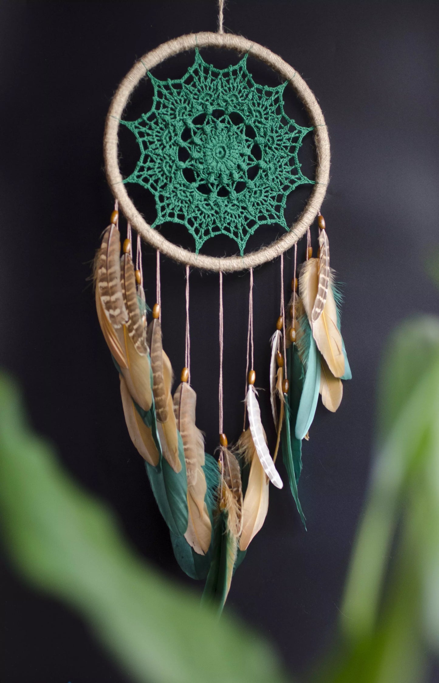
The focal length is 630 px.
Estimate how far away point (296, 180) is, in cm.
61.4
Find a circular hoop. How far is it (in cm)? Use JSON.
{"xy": [120, 186], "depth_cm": 56.8}
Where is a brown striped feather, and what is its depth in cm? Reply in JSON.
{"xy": [111, 277], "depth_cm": 55.9}
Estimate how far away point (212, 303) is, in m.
0.624
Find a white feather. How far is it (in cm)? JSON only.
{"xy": [259, 438], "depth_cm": 58.3}
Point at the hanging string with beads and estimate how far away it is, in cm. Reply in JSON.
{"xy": [220, 363], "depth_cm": 61.8}
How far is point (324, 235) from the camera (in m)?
0.615
